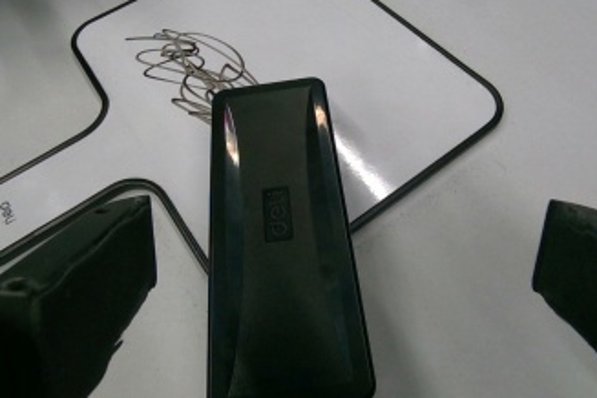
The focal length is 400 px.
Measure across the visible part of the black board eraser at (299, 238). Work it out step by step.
Physical span: about 4.8 cm
Opposite edges: (210, 238), (349, 238)
Apparent span = 349 - 210 = 139 px
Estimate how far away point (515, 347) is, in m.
0.142
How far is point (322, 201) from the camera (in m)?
0.142
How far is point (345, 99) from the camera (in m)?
0.200
